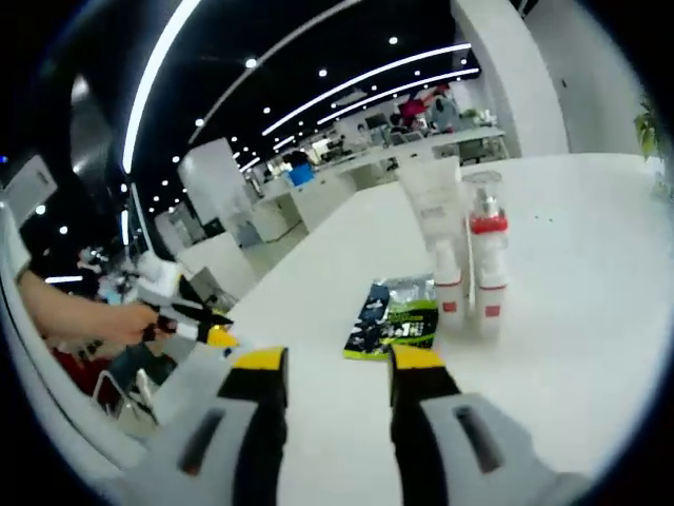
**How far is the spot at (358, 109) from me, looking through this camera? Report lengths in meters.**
about 4.991 m

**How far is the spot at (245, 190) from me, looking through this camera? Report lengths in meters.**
about 3.695 m

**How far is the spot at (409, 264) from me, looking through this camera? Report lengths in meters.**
about 0.382 m

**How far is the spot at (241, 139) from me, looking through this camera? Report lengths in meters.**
about 4.575 m

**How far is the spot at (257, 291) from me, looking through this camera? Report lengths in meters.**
about 0.538 m

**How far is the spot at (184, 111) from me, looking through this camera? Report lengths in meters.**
about 2.341 m

